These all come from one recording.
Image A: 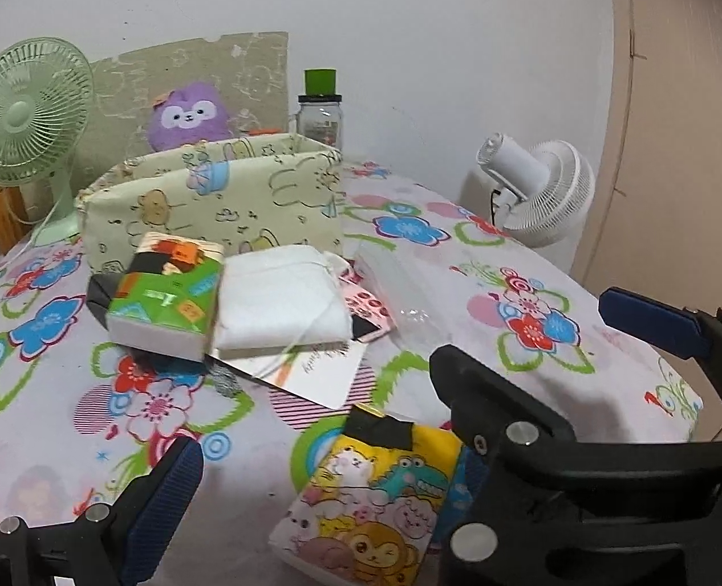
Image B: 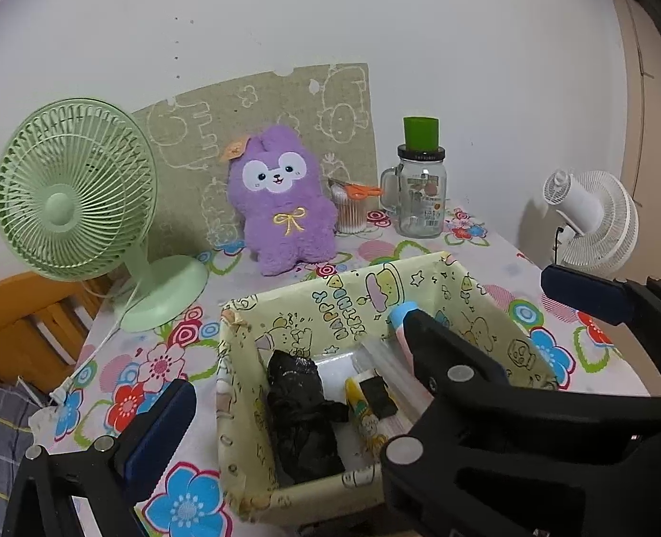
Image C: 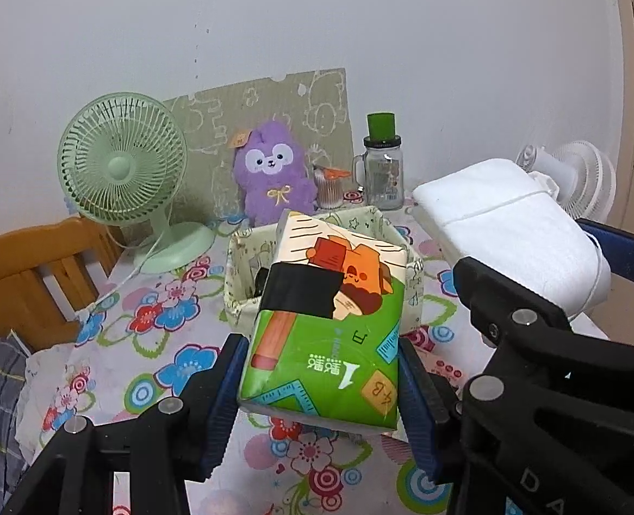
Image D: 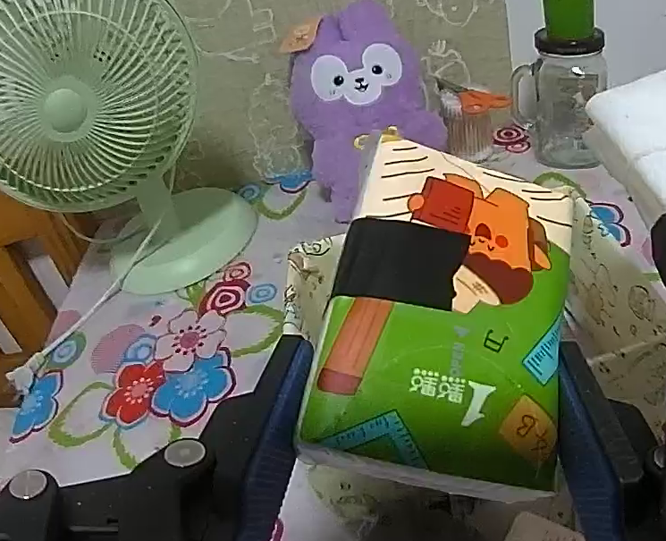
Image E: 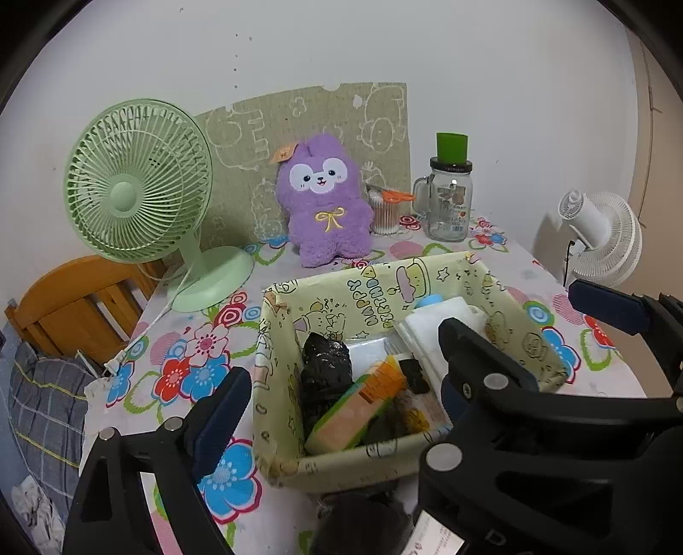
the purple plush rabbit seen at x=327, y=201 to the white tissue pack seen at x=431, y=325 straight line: 26.6 centimetres
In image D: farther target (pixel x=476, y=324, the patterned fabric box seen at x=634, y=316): The patterned fabric box seen at x=634, y=316
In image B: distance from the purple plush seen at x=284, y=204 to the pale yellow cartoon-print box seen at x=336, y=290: 19.6 centimetres
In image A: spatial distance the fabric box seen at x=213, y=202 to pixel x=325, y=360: 13.0 centimetres
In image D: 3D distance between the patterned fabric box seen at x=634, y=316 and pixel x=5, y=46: 46.7 centimetres
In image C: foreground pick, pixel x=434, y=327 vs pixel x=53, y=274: Pixel x=434, y=327
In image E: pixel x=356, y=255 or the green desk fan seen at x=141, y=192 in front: The green desk fan seen at x=141, y=192
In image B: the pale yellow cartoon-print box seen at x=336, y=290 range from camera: 23.1 centimetres
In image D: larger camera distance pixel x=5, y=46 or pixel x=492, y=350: Pixel x=5, y=46
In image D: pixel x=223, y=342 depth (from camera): 45.4 centimetres
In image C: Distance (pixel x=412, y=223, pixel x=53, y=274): 86.2 centimetres
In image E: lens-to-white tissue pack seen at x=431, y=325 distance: 17.8 centimetres
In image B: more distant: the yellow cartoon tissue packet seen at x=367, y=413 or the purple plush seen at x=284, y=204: The purple plush
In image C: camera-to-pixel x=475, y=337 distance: 34.3 centimetres
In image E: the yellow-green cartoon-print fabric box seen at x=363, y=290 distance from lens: 23.2 centimetres
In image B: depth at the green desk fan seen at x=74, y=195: 19.8 centimetres
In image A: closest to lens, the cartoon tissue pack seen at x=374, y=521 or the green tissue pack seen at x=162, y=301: The cartoon tissue pack
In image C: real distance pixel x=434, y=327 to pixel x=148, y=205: 45.3 centimetres
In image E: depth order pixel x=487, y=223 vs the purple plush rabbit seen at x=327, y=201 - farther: Pixel x=487, y=223
